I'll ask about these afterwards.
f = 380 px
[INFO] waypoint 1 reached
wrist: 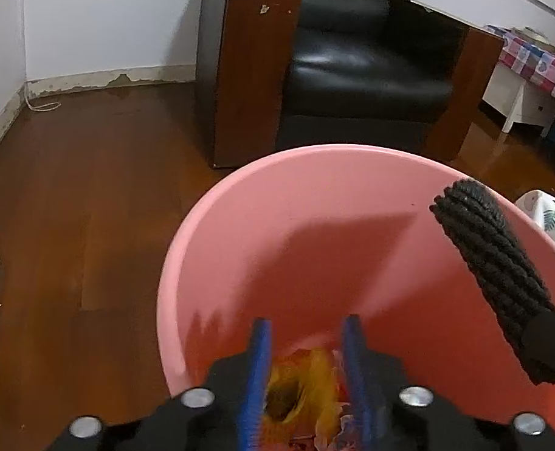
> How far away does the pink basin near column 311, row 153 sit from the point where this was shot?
~21.2 centimetres
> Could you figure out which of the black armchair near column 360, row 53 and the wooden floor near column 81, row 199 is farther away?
the black armchair
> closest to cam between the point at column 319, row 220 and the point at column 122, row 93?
the point at column 319, row 220
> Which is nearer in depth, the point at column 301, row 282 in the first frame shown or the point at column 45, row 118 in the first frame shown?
the point at column 301, row 282 in the first frame shown
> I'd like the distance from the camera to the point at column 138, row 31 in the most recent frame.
~138.6 centimetres
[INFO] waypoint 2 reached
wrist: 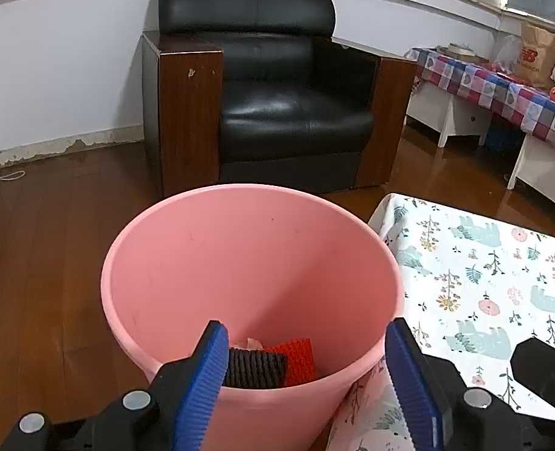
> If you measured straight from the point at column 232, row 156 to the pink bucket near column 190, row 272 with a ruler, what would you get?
~82.8 centimetres
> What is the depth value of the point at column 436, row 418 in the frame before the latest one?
~6.7 centimetres
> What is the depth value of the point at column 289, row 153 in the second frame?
~121.5 centimetres
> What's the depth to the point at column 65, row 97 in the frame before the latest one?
~139.4 centimetres
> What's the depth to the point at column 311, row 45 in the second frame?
~152.2 centimetres
